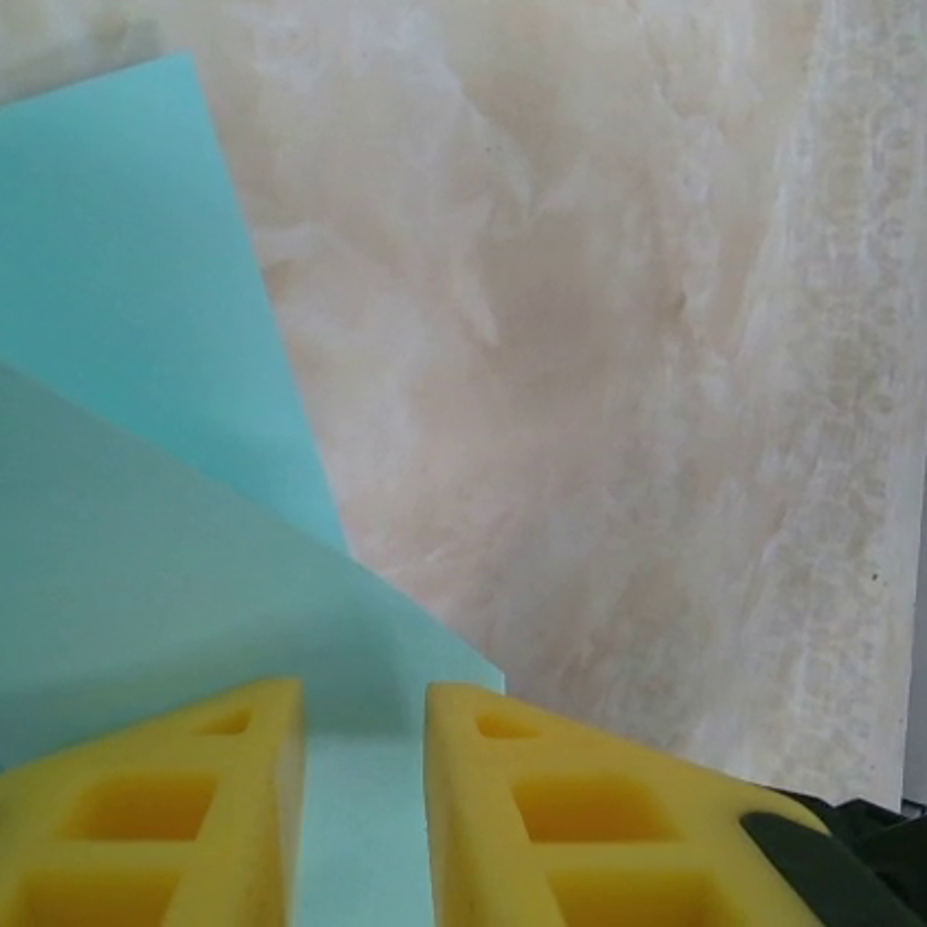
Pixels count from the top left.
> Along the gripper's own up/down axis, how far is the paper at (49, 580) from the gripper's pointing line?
up by 2.4 centimetres
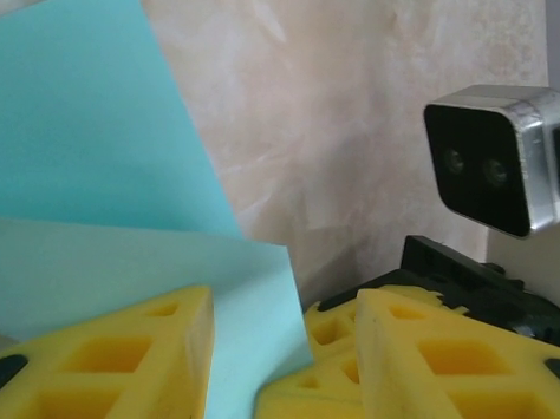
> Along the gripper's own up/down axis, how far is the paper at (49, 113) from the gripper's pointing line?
up by 3.8 centimetres
